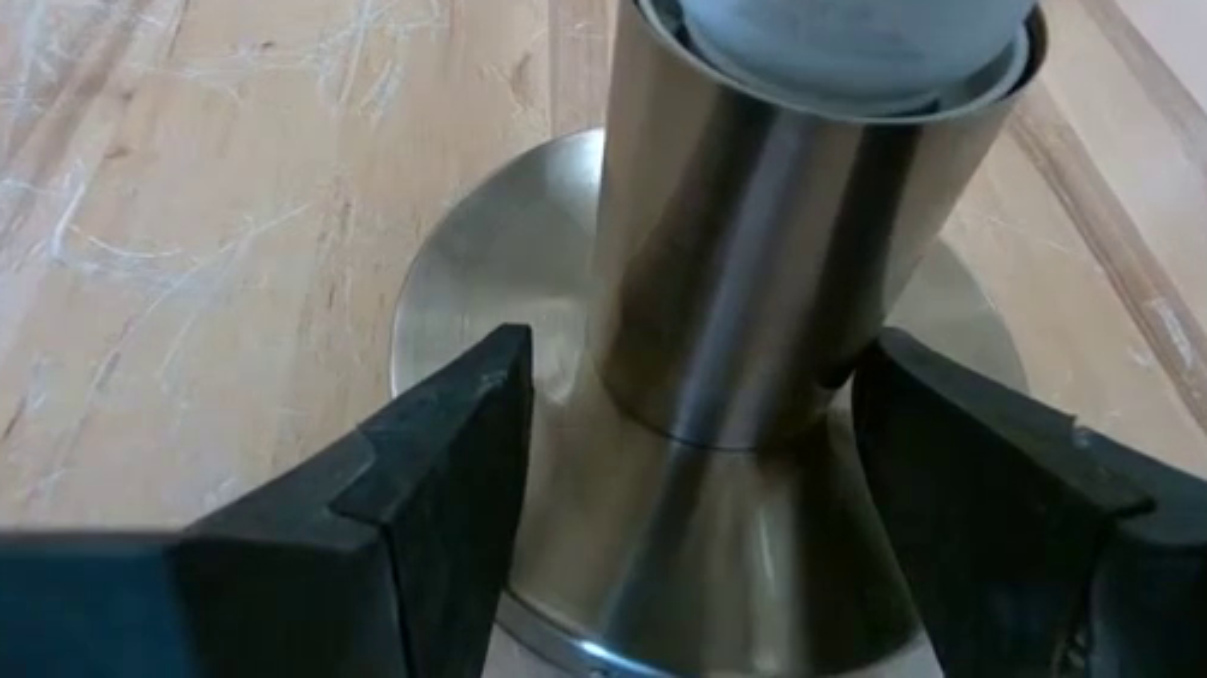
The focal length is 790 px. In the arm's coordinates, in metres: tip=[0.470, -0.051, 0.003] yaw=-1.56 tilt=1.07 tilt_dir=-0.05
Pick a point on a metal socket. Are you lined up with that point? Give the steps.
Metal socket: at (780, 270)
Going straight down, the gripper lands at: (691, 381)
Gap right in the image ≈ 0.002 m
Gap up in the image ≈ -0.006 m (as if seen from straight overhead; perspective puts the point's pixel above the landing spot)
Image right, in the arm's axes = (cos(yaw), sin(yaw)) = (cos(-1.56), sin(-1.56)) = (0.011, -1.000)
Image up, in the arm's axes = (-sin(yaw), cos(yaw)) = (1.000, 0.011)
Move = gap right * image right + gap up * image up = 0.002 * (0.011, -1.000) + (-0.006) * (1.000, 0.011) = (-0.006, -0.002) m
Goal = tip + move = (0.470, -0.051) + (-0.006, -0.002) = (0.464, -0.053) m
Distance to move = sqrt((-0.006)^2 + (-0.002)^2) = 0.006 m
Lined up (within 0.02 m)? 0.006 < 0.02, so yes
